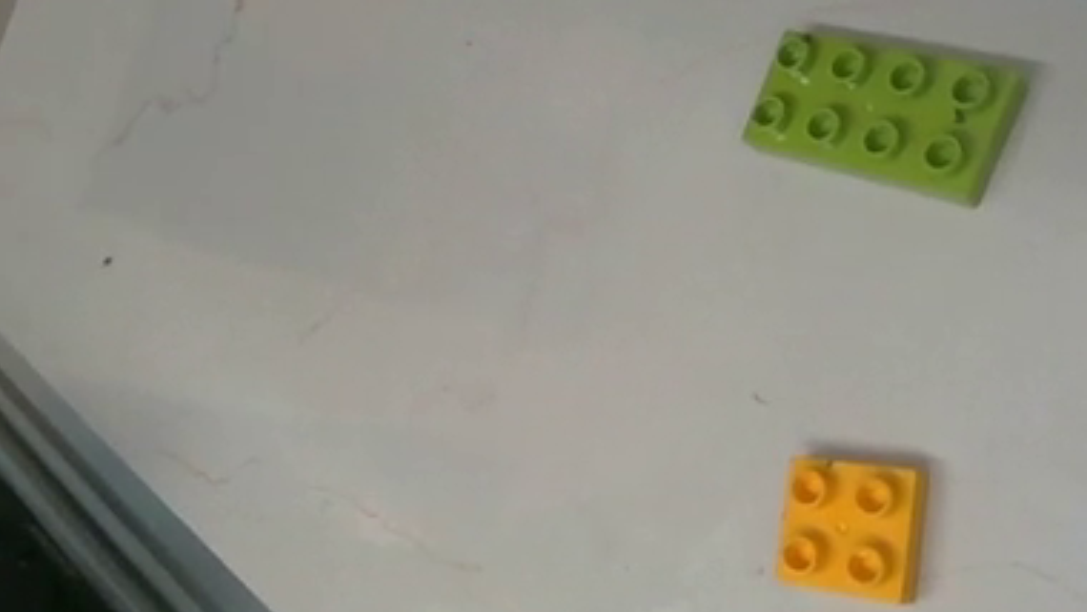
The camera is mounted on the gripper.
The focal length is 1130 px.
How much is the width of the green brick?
3.4 centimetres
